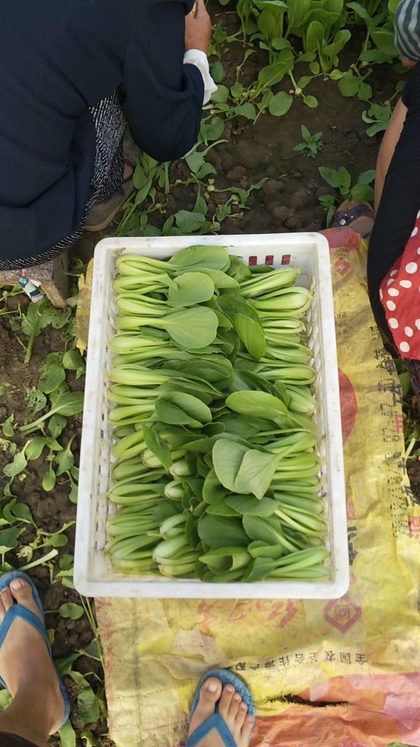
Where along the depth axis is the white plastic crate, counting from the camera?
4.2 ft

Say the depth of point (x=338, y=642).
4.5 ft

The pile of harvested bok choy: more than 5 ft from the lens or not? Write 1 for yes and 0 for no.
0

